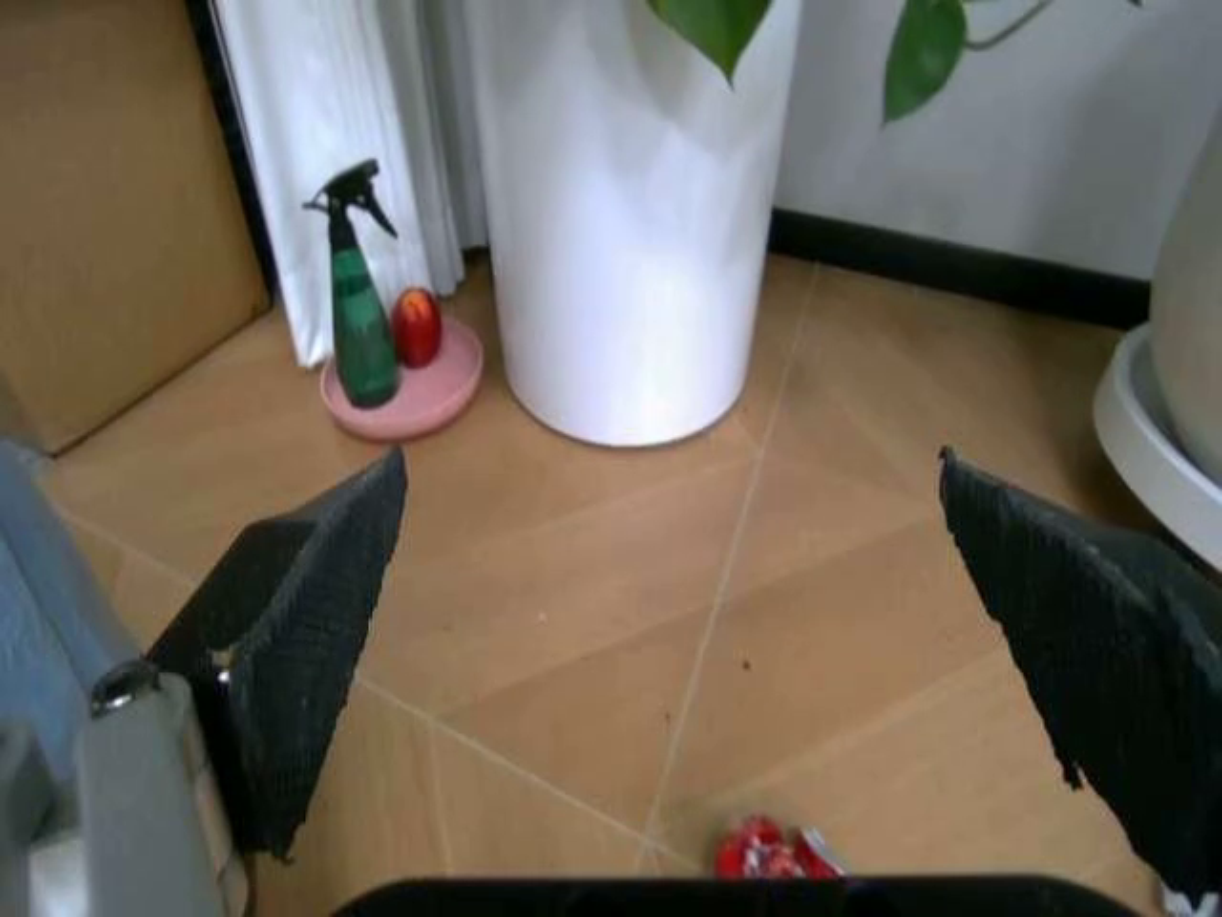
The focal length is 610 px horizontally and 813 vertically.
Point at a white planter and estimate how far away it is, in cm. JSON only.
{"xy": [631, 167], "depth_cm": 58.9}
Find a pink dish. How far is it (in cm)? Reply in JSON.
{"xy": [434, 392], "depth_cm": 81.9}
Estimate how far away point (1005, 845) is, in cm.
47.1
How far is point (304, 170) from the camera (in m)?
0.759
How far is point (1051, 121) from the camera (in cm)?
86.1
